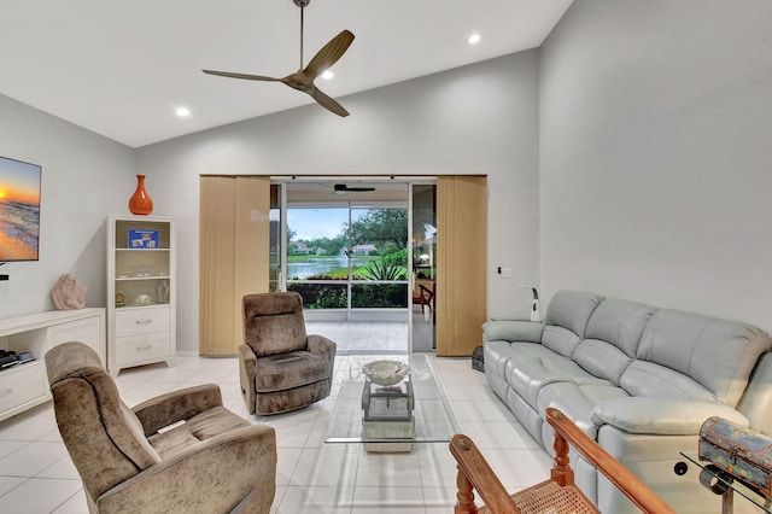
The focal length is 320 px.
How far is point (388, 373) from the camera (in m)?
2.39
